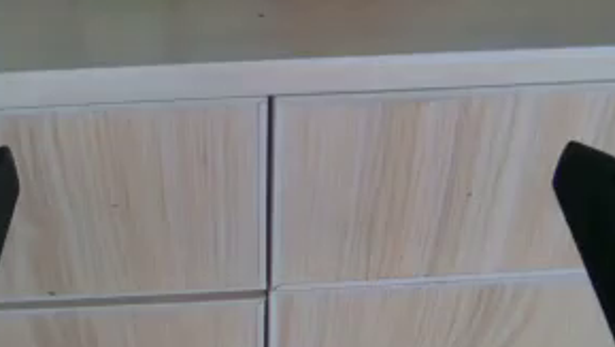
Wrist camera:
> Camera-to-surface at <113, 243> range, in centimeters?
About 33.9 cm
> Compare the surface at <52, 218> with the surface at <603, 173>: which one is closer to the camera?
The surface at <603, 173>
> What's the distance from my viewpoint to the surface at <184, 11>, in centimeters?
About 34.1 cm
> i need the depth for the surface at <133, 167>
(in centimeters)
About 31.7 cm
